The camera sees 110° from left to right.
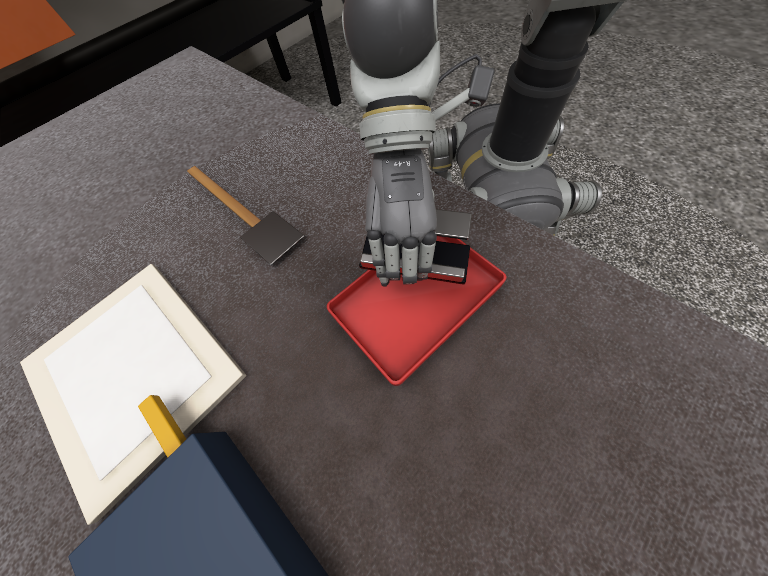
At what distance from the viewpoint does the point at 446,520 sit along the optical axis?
29.2cm

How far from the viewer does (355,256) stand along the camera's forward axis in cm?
44.9

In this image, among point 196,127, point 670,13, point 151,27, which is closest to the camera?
point 196,127

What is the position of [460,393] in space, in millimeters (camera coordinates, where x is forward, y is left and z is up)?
(345, -97, -134)

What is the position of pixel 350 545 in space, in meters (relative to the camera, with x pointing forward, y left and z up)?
(0.290, 0.036, -0.275)

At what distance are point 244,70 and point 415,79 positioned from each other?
9.773ft

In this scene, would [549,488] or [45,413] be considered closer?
[549,488]

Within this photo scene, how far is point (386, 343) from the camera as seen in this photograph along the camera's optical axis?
37.7 cm

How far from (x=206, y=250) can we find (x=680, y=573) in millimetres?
723

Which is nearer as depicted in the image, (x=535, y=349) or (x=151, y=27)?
(x=535, y=349)

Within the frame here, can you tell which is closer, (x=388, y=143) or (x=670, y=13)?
(x=388, y=143)

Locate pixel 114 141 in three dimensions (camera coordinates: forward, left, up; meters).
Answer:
(0.653, 0.648, 0.352)

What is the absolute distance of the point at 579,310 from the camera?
0.377 metres

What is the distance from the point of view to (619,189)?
57.69 inches

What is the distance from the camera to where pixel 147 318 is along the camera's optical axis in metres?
0.415

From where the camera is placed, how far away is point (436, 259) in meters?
0.327

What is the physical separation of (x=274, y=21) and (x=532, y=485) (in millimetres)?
2134

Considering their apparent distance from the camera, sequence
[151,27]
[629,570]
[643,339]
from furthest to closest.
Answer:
[151,27] → [643,339] → [629,570]

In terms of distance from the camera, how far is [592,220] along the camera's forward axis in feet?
4.579

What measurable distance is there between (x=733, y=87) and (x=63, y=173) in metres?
3.320

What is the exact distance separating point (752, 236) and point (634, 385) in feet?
5.756

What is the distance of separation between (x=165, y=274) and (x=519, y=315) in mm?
576

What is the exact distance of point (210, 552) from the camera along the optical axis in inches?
9.85
